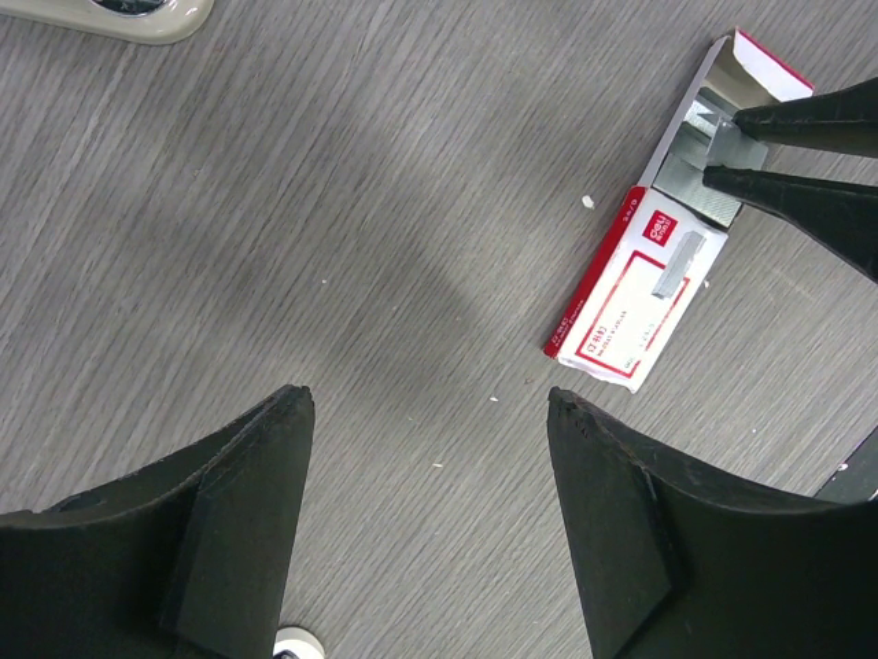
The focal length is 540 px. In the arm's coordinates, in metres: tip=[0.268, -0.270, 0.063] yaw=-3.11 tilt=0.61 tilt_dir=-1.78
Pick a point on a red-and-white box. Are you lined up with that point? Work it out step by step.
Red-and-white box: at (663, 243)
Spot straight below the gripper: (406, 346)
Offset right in the picture ≈ 0.089 m
Offset up in the picture ≈ 0.037 m
Picture right, in the arm's axes = (cos(yaw), sin(yaw)) = (cos(-3.11), sin(-3.11)) = (-1.000, -0.032)
Picture up, in the arm's axes = (-sin(yaw), cos(yaw)) = (0.032, -1.000)
Move = offset right × picture right + offset up × picture up = 0.089 × (-1.000, -0.032) + 0.037 × (0.032, -1.000) = (-0.088, -0.040) m
Target = tip + move = (0.268, -0.270) + (-0.088, -0.040) = (0.180, -0.310) m
Distance to move = √((-0.088)² + (-0.040)²) = 0.097 m
Lined up (within 0.02 m)? 0.097 ≥ 0.02, so no
